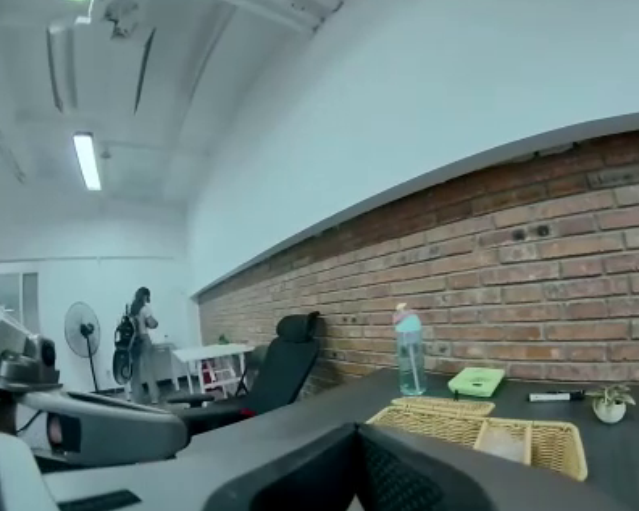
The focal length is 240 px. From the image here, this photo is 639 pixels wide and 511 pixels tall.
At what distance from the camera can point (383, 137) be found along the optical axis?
88.9cm

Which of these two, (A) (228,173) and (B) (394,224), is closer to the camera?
(B) (394,224)

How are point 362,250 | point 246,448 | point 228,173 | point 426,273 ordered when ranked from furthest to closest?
point 228,173, point 362,250, point 426,273, point 246,448

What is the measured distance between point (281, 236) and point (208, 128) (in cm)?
228.0

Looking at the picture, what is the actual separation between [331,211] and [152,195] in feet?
14.581

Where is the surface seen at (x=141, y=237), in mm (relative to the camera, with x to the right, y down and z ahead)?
(-3083, -414, 3961)

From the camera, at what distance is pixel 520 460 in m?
0.155

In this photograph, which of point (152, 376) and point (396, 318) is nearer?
point (396, 318)

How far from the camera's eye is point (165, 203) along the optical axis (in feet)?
14.143

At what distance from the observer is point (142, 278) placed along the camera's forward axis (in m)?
3.826

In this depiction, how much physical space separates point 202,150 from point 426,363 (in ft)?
11.960

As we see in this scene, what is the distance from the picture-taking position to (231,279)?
2.619 meters

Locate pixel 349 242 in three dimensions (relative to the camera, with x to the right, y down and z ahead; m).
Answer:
(0.142, -0.064, 1.187)

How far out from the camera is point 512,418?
34.2 cm

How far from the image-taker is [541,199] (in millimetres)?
549

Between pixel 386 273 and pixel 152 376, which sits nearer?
pixel 386 273

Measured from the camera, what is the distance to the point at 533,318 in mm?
527

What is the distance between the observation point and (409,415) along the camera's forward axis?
1.129ft

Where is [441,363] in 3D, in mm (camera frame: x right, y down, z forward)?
(435, 381, 744)

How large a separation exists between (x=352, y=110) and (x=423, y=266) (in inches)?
29.56

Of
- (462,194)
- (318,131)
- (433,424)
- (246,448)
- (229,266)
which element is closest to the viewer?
(433,424)

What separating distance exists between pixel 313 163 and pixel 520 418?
1288 millimetres

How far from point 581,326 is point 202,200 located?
12.748ft
